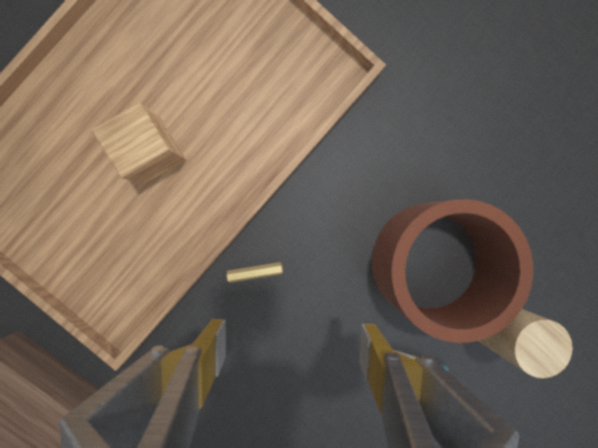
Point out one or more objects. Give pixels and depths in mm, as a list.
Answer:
- cube (138, 144): 203 mm
- tray (218, 112): 240 mm
- cylinder (533, 344): 198 mm
- block (35, 394): 213 mm

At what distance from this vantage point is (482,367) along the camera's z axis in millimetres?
254

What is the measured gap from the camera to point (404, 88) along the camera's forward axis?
248 mm

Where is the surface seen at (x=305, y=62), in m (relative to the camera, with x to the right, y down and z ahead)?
(0.005, -0.125, 0.242)

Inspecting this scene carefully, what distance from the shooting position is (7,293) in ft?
0.79

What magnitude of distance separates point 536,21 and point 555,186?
0.432ft

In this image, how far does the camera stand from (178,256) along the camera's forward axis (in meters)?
0.24

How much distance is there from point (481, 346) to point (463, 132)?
0.17m

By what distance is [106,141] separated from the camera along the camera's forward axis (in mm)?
202

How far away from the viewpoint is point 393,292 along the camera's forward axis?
0.669ft

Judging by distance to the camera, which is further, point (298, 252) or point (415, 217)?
point (298, 252)

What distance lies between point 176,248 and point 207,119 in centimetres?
10.2

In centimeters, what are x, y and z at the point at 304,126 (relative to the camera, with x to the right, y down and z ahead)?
(0.4, -7.5, 24.3)

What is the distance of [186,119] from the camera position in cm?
23.9

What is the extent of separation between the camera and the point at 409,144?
0.816ft

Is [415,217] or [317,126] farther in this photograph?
[317,126]

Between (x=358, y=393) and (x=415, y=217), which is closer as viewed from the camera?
(x=415, y=217)

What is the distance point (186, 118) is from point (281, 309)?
0.542 feet
